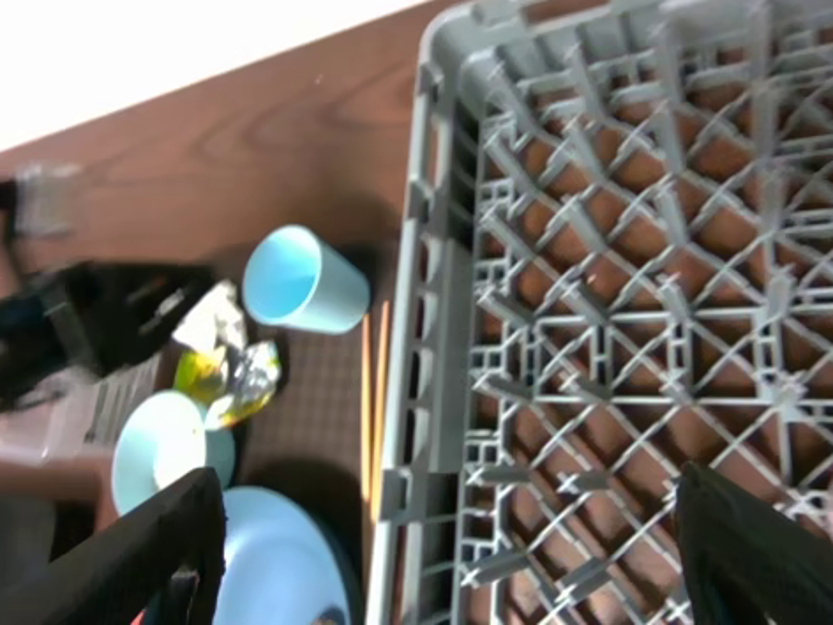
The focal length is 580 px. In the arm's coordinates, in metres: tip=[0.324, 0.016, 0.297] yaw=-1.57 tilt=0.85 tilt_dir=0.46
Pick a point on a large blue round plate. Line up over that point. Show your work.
Large blue round plate: at (286, 587)
Where the gripper would land: (676, 497)
Error right in the picture ≈ -0.301 m
Error up in the picture ≈ -0.073 m
Picture right, in the arm's axes = (cos(yaw), sin(yaw)) = (cos(-1.57), sin(-1.57)) = (0.001, -1.000)
Picture up, in the arm's axes = (-sin(yaw), cos(yaw)) = (1.000, 0.001)
Move = error right × picture right + error up × picture up = -0.301 × (0.001, -1.000) + (-0.073) × (1.000, 0.001) = (-0.073, 0.301) m
Goal = tip + move = (0.324, 0.016) + (-0.073, 0.301) = (0.251, 0.317) m
Distance to move = √((-0.073)² + 0.301²) = 0.310 m
Lined up before the move (within 0.02 m)? 0.310 ≥ 0.02, so no
